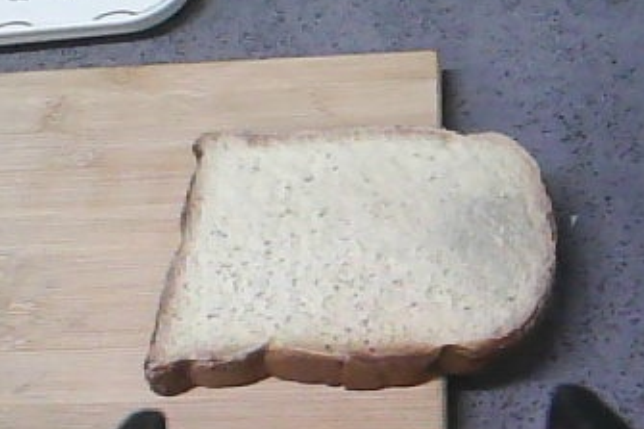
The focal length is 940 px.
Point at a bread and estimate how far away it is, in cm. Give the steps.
Position in the image: (373, 256)
Endpoints: (172, 263), (555, 252)
Size in the image = sqrt((555 - 172)^2 + (263 - 252)^2) = 383 px
True size ≈ 13.6 cm
Depth = focal length * true size / size in the image = 940 * 13.6 / 383 = 33.4 cm
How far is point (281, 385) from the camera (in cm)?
32.6
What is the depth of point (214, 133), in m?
0.383
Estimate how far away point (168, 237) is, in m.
0.374
